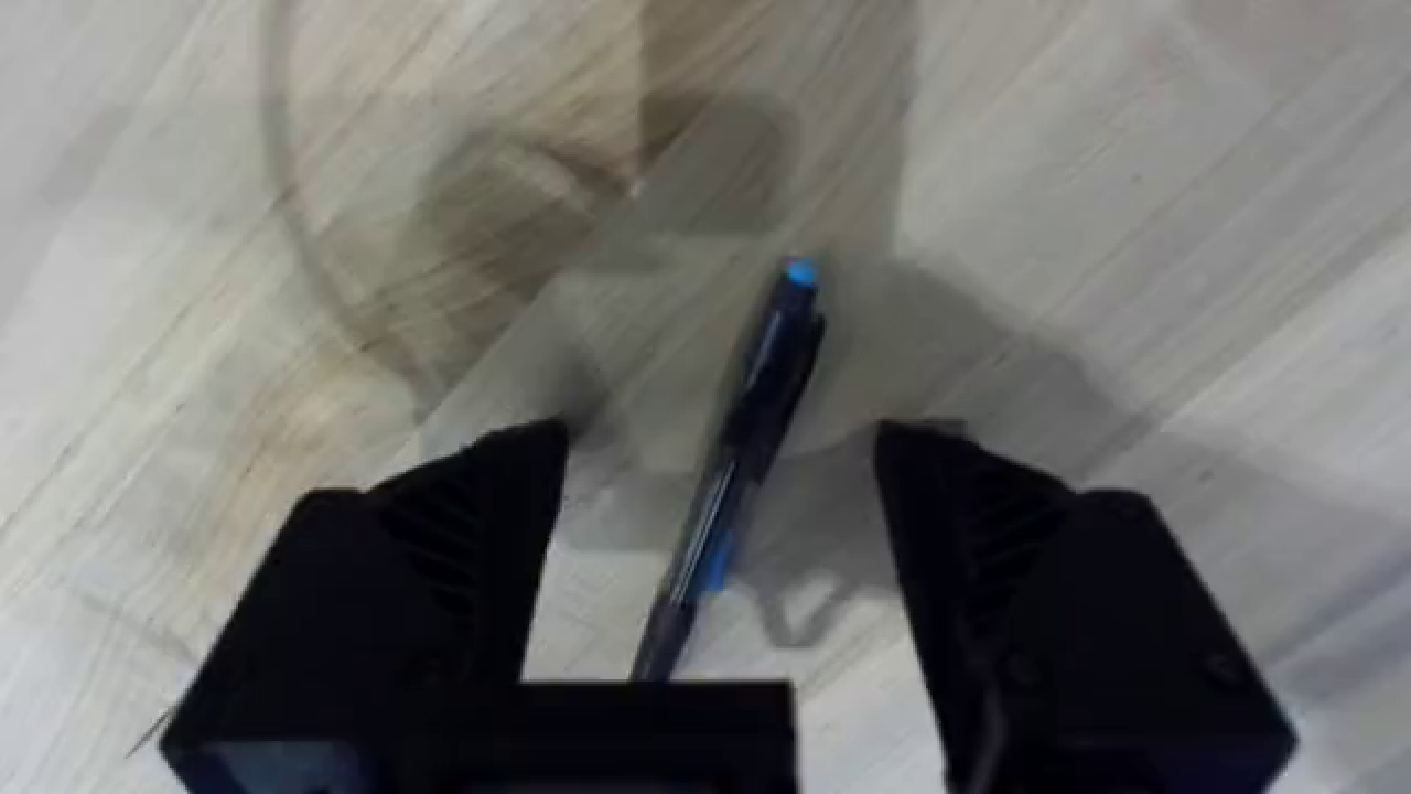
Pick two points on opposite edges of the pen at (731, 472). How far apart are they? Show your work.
Real size: about 1.5 cm
Endpoints: (706, 464), (762, 484)
Size in pixels = sqrt((762 - 706)^2 + (484 - 464)^2) = 59 px
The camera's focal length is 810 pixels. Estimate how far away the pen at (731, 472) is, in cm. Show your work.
Distance from the camera = focal length * real size / size in pixels = 810 * 1.5 / 59 = 20.6 cm
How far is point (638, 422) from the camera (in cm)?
20.3
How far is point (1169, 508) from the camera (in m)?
0.21
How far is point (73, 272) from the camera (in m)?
0.19
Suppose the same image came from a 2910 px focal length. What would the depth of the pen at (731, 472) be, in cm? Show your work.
Distance from the camera = focal length * real size / size in pixels = 2910 * 1.5 / 59 = 74.0 cm
